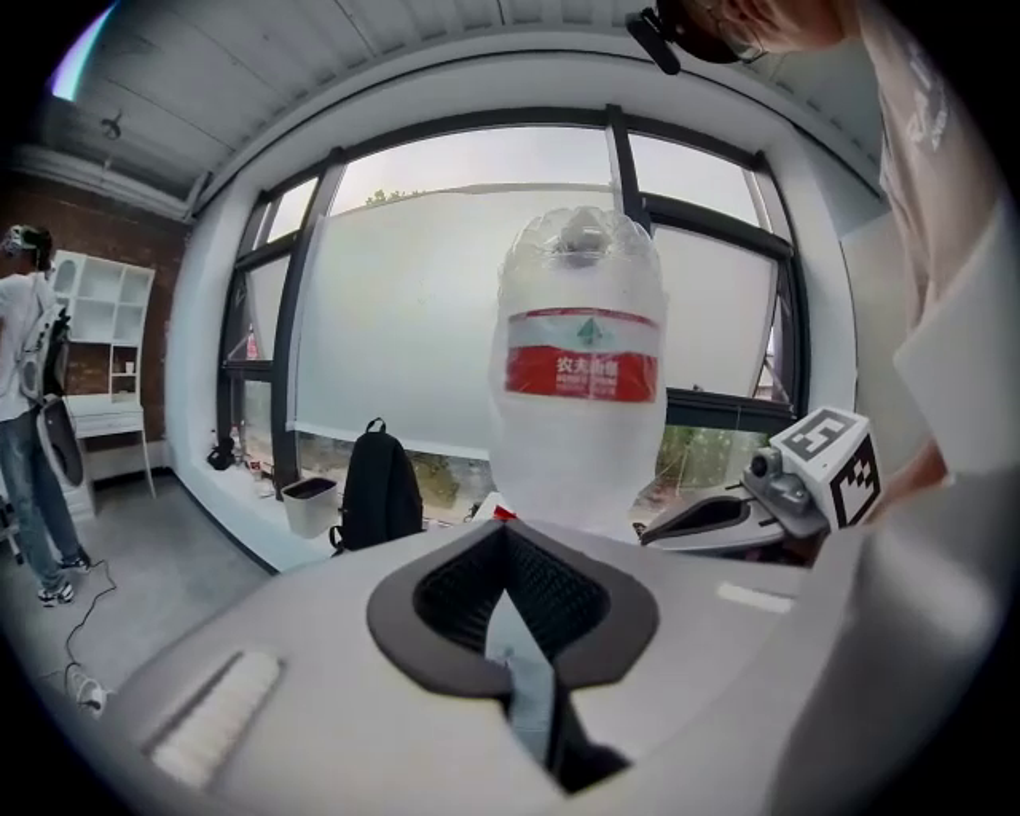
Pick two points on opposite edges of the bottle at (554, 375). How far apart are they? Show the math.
True size ≈ 22.5 cm
Edges: (490, 375), (662, 375)
Apparent size = 662 - 490 = 172 px
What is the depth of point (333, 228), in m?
1.04
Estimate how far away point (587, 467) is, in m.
0.26
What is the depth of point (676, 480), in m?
0.96
